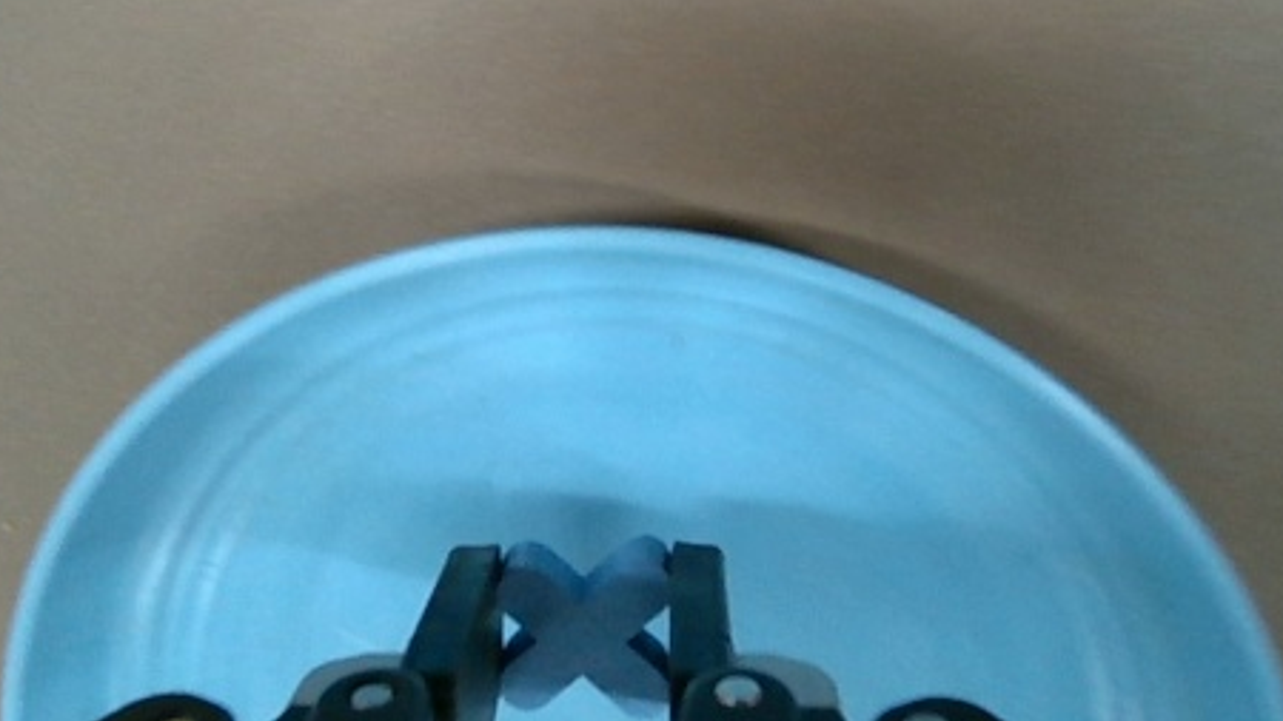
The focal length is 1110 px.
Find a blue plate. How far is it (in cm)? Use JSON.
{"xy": [930, 520], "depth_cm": 17.3}
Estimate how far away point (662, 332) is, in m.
0.168
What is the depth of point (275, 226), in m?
0.178
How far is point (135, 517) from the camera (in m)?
0.173
